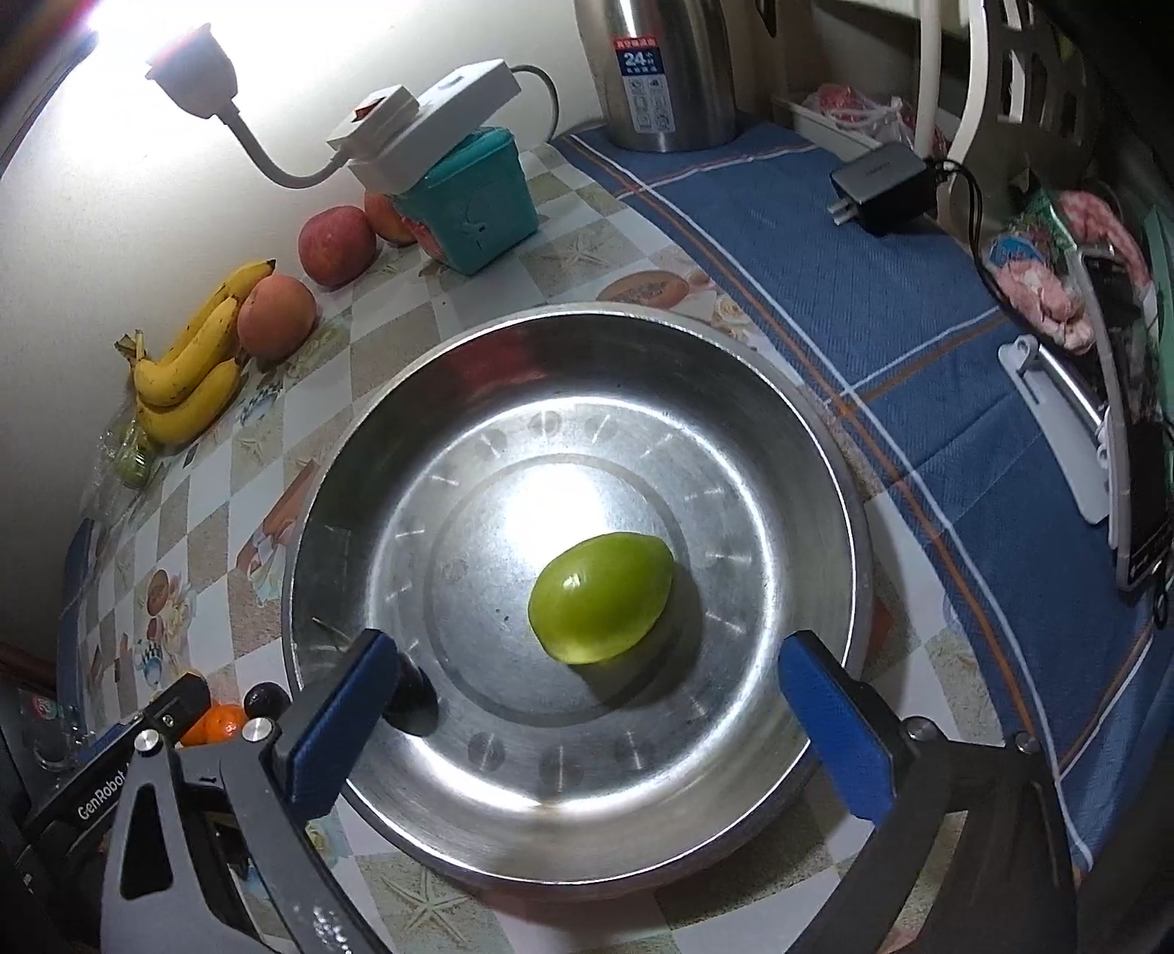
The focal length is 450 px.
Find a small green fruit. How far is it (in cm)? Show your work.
Position in the image: (600, 597)
Edges: (536, 636), (673, 556)
Size in pixels = sqrt((673 - 536)^2 + (636 - 556)^2) = 159 px
True size ≈ 5.3 cm
Depth = focal length * true size / size in pixels = 450 * 5.3 / 159 = 15.0 cm
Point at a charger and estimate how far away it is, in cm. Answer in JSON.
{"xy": [882, 185], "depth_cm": 18.0}
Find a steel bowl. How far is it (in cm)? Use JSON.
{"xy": [845, 515], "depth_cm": 12.8}
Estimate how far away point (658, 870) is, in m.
0.10
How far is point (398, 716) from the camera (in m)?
0.17
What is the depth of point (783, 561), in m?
0.15
